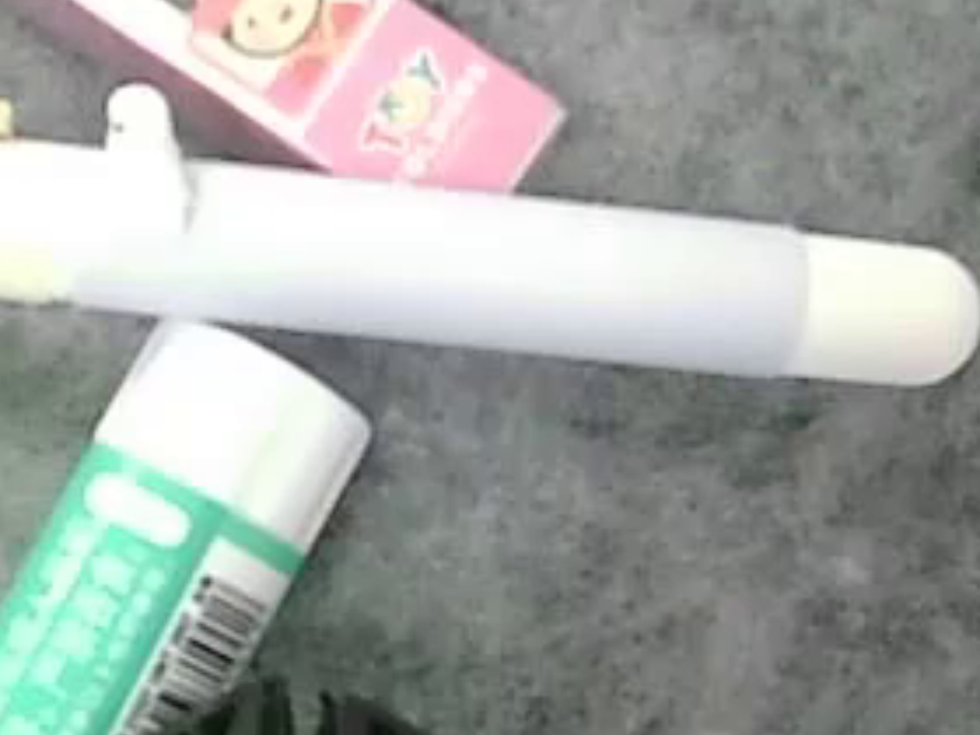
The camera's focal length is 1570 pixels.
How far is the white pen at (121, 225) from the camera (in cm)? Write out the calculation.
Physical span: about 1.2 cm
Opposite edges: (113, 308), (130, 144)
Span in the image = sqrt((130 - 113)^2 + (308 - 144)^2) = 165 px
Distance from the camera = focal length * physical span / span in the image = 1570 * 1.2 / 165 = 11.4 cm
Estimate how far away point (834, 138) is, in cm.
14.8
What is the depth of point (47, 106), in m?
0.138
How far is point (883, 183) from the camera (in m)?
0.148
